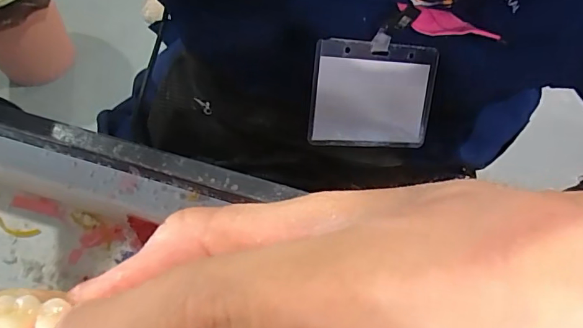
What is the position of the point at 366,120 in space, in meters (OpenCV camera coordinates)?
(0.061, -0.035, 0.358)

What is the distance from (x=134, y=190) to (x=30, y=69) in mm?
1161

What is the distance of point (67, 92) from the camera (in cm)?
132.8

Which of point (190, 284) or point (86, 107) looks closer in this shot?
point (190, 284)

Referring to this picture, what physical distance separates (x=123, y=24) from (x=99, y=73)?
185mm

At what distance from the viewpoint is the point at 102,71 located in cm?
140.8

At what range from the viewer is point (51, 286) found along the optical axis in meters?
0.317

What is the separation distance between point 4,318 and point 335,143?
0.292 metres

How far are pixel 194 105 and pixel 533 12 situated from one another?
0.275 m

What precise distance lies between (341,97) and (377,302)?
30.4 centimetres

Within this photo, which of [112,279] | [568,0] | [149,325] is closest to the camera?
[149,325]

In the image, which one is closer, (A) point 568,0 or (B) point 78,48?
(A) point 568,0

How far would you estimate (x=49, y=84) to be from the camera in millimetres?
1293

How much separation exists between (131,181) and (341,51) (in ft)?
0.604

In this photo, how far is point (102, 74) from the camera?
1.407m

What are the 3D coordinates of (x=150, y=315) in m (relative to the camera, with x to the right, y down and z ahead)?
(-0.020, 0.021, 0.061)

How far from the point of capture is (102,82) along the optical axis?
1409 mm

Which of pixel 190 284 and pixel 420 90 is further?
pixel 420 90

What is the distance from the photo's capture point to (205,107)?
37.9 centimetres

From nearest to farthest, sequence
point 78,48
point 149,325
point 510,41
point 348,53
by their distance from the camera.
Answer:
point 149,325
point 510,41
point 348,53
point 78,48

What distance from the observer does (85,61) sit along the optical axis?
137.1 cm

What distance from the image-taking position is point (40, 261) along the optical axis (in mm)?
326

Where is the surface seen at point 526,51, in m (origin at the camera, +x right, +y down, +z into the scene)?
(0.148, -0.071, 0.276)
